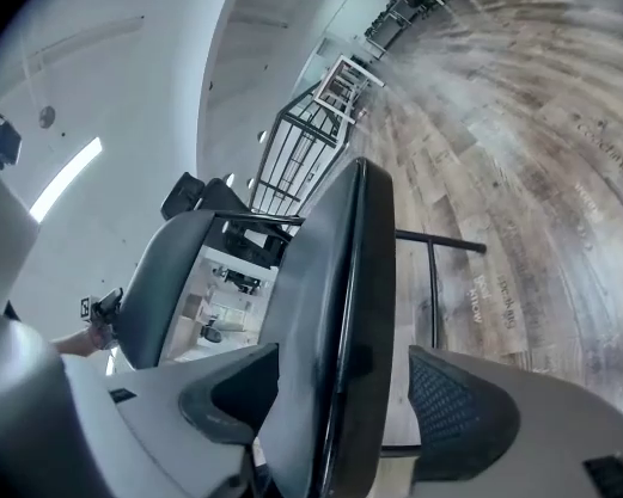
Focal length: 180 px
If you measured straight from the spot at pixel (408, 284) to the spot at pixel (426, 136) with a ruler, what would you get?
Approximately 78 centimetres.

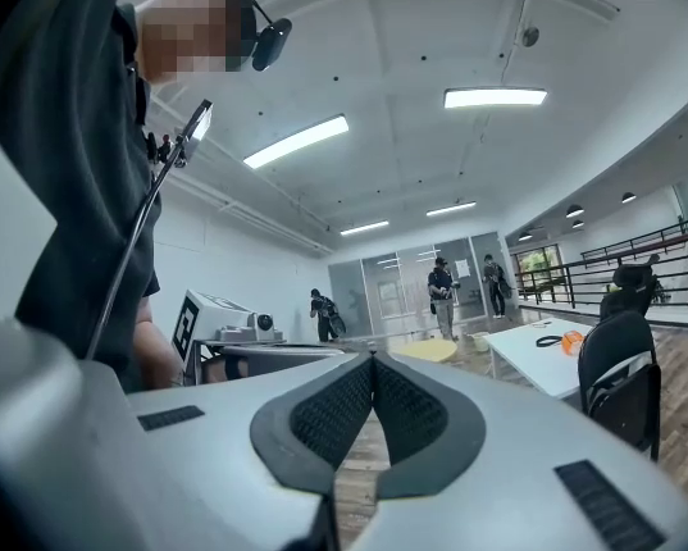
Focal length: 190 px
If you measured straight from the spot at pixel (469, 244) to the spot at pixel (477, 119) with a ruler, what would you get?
Approximately 330 centimetres.

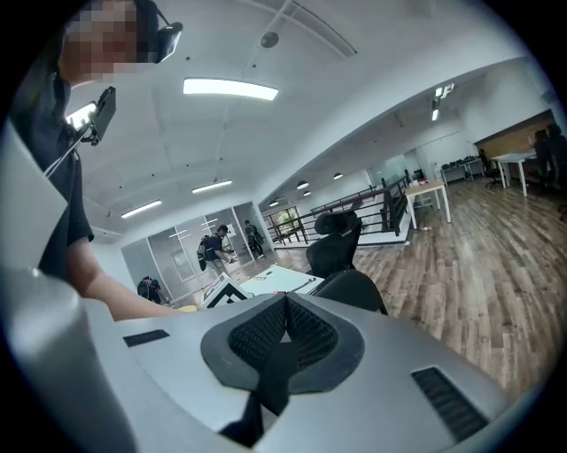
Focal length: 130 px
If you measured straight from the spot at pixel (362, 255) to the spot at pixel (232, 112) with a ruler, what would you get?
Approximately 386 centimetres.

